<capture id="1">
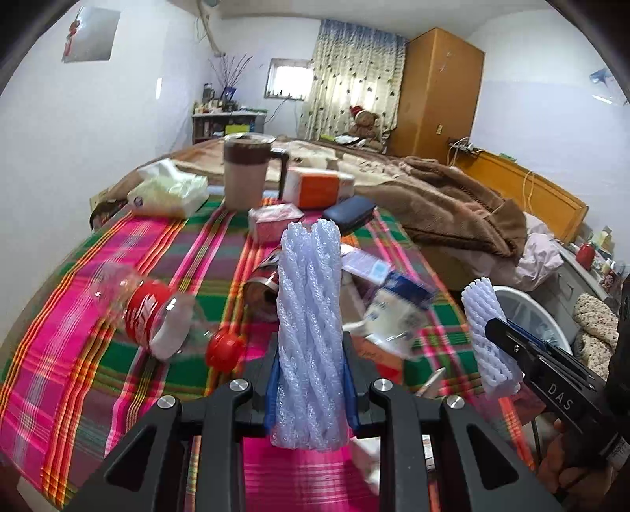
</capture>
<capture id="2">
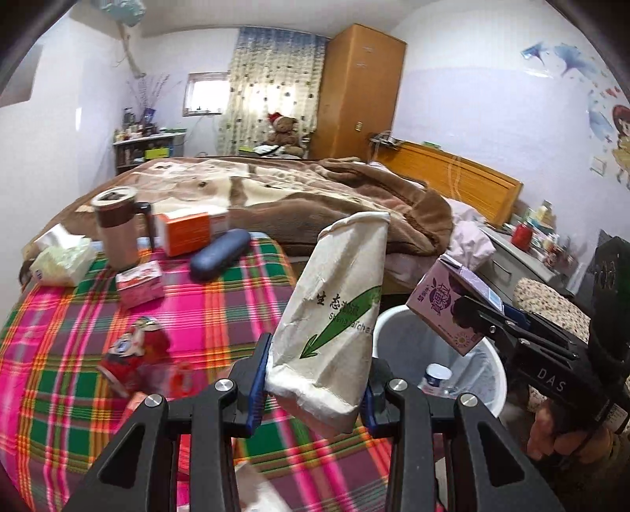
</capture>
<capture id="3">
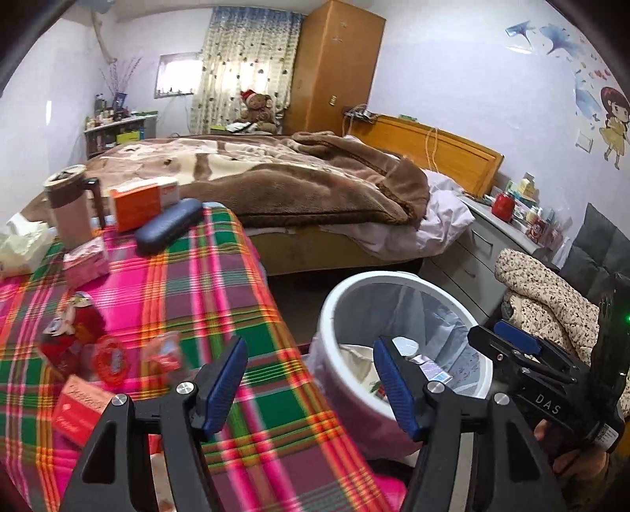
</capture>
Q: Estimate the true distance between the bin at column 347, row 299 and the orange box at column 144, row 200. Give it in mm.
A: 365 mm
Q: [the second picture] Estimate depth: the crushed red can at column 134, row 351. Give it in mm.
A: 182 mm
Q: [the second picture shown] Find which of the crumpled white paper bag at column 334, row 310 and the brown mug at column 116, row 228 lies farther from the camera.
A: The brown mug
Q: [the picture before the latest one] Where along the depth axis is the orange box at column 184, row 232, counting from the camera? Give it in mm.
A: 382 mm
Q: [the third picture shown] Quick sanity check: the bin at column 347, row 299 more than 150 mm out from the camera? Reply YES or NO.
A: YES
